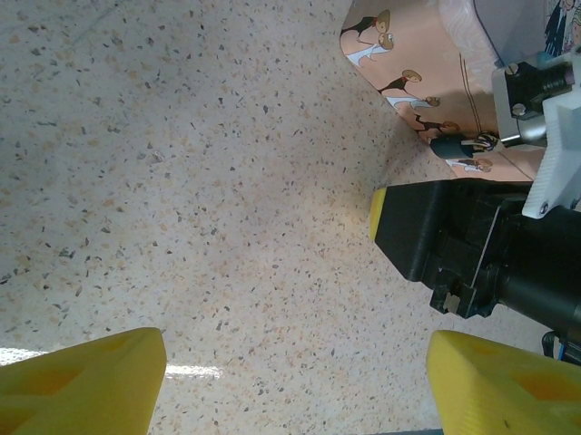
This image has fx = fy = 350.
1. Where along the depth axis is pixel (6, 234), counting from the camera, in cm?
~13.5 centimetres.
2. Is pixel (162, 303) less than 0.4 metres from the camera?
Yes.
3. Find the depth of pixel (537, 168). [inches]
~10.4 inches.
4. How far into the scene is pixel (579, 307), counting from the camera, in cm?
~14.0 centimetres.
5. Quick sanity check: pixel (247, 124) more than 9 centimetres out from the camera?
Yes.
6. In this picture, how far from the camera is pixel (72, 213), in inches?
~5.8 inches.
